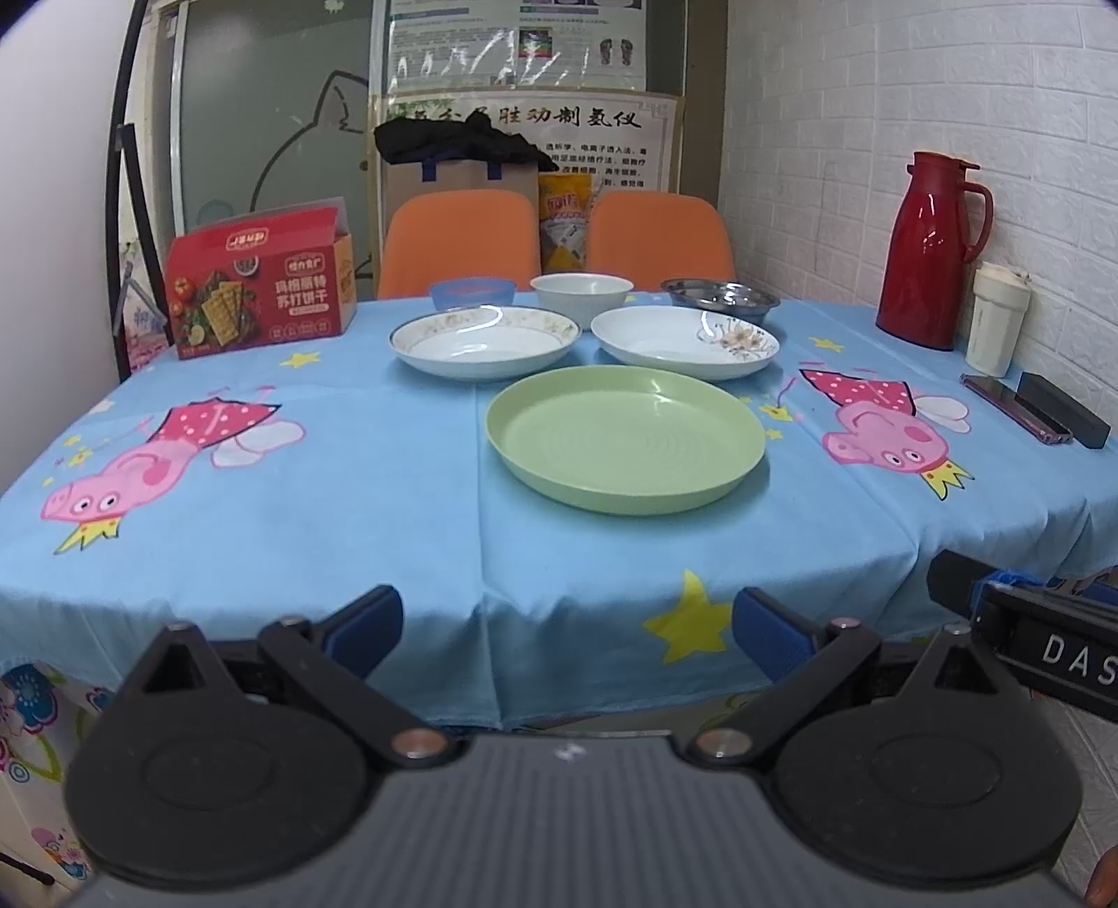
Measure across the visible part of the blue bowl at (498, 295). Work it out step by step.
Actual span ≈ 9.5 cm
Opposite edges: (431, 296), (516, 289)
Span in the image = √((516 − 431)² + (296 − 289)²) = 85 px
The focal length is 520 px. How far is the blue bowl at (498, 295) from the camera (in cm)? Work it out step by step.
Depth = focal length × actual span / span in the image = 520 × 9.5 / 85 = 58.1 cm
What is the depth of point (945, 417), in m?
0.41
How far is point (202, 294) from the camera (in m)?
0.48
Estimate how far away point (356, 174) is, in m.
1.36
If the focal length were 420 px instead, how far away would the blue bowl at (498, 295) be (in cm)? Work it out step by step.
Depth = focal length × actual span / span in the image = 420 × 9.5 / 85 = 46.9 cm
